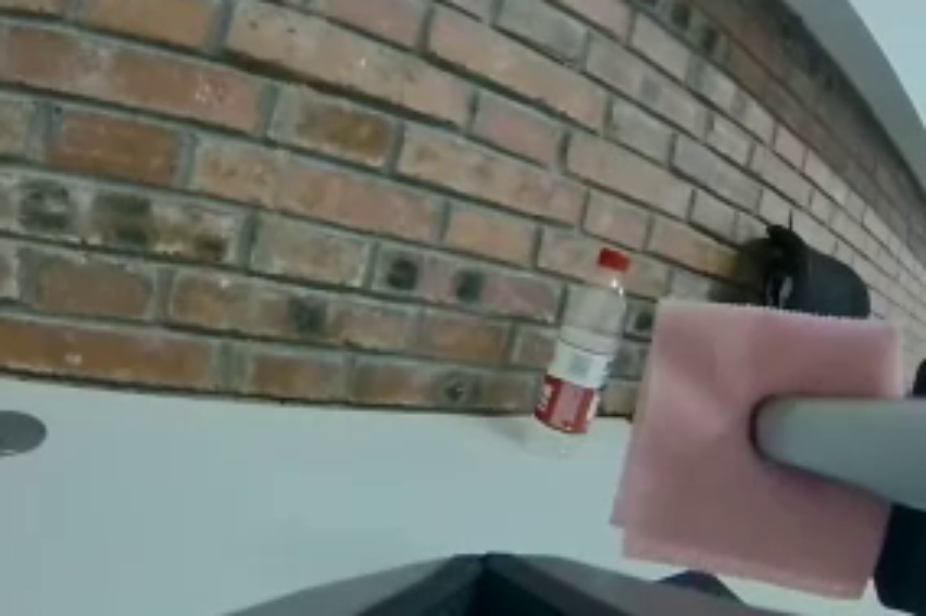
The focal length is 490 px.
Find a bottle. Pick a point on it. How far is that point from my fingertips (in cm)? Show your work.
Where the fingertips would meet: pixel (505, 552), depth ≈ 11.0 cm
Bottle: pixel (591, 327), depth ≈ 48.5 cm
Ahead = object depth − fingertip depth = 48.5 − 11.0 = 37.5 cm
Right of the fingertips ≈ 11.2 cm
Down from the fingertips ≈ -5.2 cm
Total distance = √(ahead² + right² + down²) = √(37.5² + 11.2² + (-5.2)²) = 39.5 cm
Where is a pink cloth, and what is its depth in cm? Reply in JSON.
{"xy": [699, 500], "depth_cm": 17.0}
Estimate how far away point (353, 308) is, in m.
0.48
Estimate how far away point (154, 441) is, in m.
0.34
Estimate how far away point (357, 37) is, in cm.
40.3
